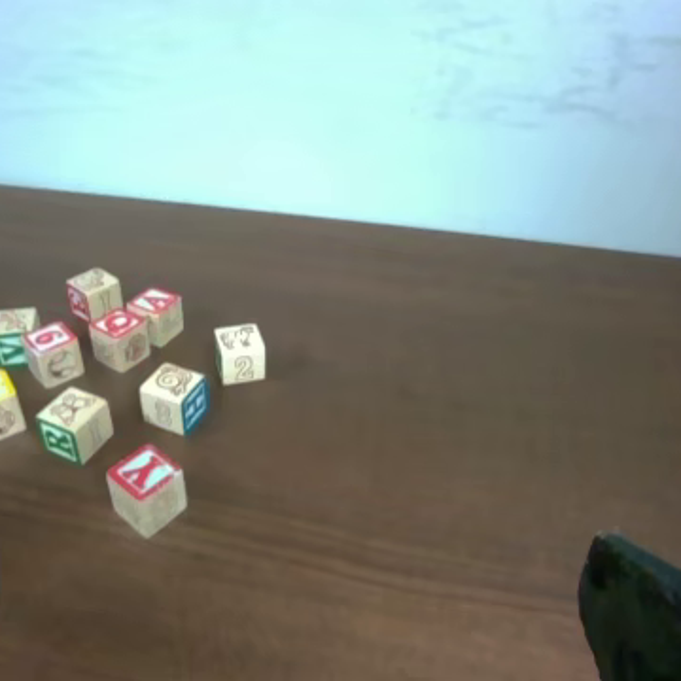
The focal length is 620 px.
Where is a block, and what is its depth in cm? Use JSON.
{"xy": [148, 494], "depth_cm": 31.5}
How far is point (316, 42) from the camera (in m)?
0.571
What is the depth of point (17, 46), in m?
0.623
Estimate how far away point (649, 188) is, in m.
0.591
